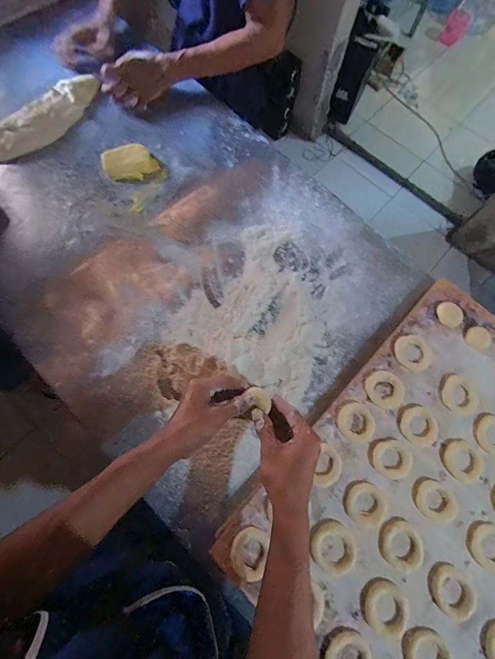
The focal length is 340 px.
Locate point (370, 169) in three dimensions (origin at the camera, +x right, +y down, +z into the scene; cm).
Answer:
(69.6, -90.6, 192.5)

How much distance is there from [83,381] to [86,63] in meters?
0.757

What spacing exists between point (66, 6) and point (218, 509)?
48.50 inches

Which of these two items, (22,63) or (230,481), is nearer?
(230,481)

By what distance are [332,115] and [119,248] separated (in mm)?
1807

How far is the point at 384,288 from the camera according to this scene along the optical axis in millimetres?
646

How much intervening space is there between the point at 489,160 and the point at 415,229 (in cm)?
63.5

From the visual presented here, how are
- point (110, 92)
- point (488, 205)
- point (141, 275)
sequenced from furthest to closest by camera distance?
point (488, 205), point (110, 92), point (141, 275)

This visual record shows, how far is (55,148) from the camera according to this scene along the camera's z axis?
0.708m

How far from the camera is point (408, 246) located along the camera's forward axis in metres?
1.698

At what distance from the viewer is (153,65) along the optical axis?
2.381 feet

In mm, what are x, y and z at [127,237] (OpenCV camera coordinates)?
(-225, -174, 641)

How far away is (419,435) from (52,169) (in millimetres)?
830

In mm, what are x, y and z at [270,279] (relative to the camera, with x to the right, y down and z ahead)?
(43, -93, 631)

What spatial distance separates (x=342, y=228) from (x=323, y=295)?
0.490ft

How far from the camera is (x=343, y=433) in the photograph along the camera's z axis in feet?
1.748

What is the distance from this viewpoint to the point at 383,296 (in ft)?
2.103

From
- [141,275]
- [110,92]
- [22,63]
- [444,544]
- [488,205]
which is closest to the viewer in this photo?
[444,544]

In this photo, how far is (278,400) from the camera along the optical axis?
0.459 meters

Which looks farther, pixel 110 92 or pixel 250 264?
pixel 110 92

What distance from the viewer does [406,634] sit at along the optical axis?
0.448 metres

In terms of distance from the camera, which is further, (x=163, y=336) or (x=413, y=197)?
(x=413, y=197)

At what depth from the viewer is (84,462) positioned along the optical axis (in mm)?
519
